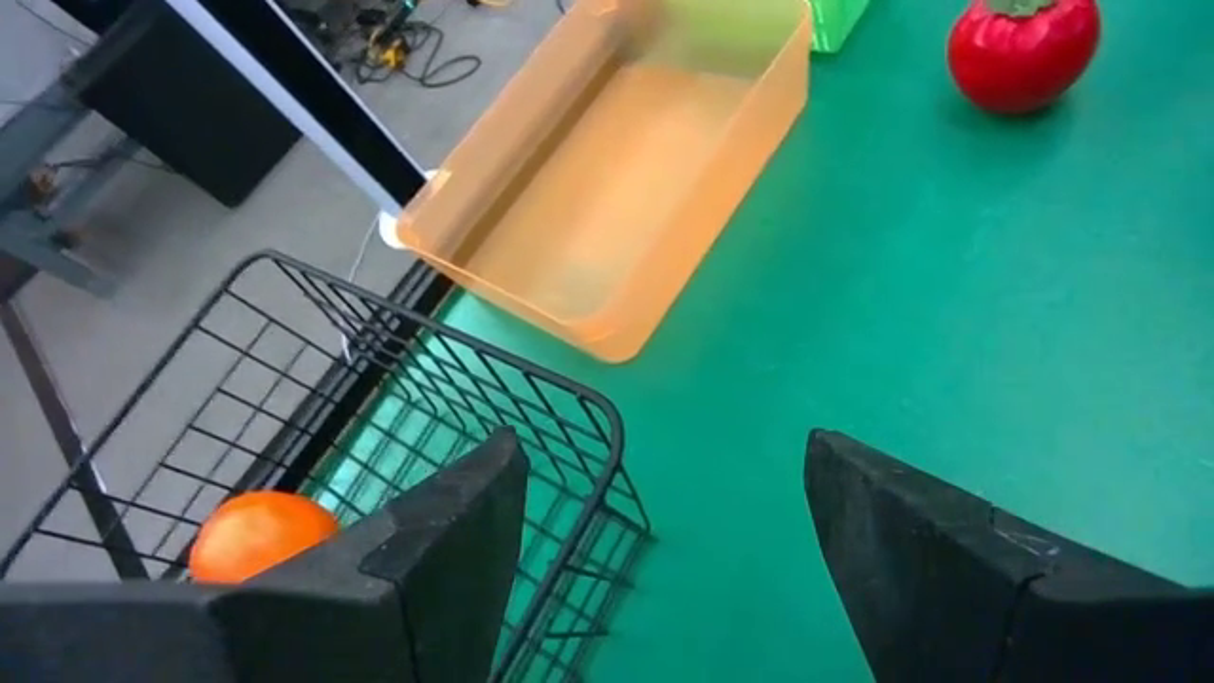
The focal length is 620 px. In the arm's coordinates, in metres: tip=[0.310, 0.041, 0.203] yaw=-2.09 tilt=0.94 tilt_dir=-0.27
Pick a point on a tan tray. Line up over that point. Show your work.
Tan tray: at (626, 181)
Spot straight below the gripper: (786, 614)
Error right in the picture ≈ -0.070 m
Error up in the picture ≈ 0.294 m
Picture right, in the arm's axes = (cos(yaw), sin(yaw)) = (cos(-2.09), sin(-2.09)) = (-0.496, -0.868)
Picture up, in the arm's axes = (-sin(yaw), cos(yaw)) = (0.868, -0.496)
Move = error right * picture right + error up * picture up = -0.070 * (-0.496, -0.868) + 0.294 * (0.868, -0.496) = (0.290, -0.085) m
Target = tip + move = (0.310, 0.041) + (0.290, -0.085) = (0.600, -0.044) m
Length of the move = sqrt(0.290^2 + (-0.085)^2) = 0.302 m
Lined up before moving (within 0.02 m)? 0.302 >= 0.02, so no
